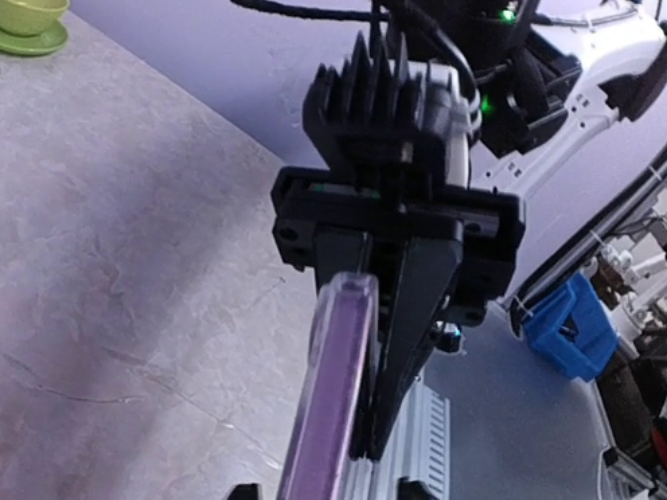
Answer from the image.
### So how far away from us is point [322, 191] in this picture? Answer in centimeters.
Depth: 18.3 centimeters.

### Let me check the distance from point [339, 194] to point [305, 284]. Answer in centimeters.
They're about 31.3 centimeters apart.

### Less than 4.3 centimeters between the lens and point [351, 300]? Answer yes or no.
No

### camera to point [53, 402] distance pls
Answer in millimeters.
Maybe 238 millimeters.

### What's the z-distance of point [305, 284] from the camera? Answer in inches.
About 19.2 inches from the camera.

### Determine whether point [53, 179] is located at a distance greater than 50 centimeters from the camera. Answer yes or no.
No

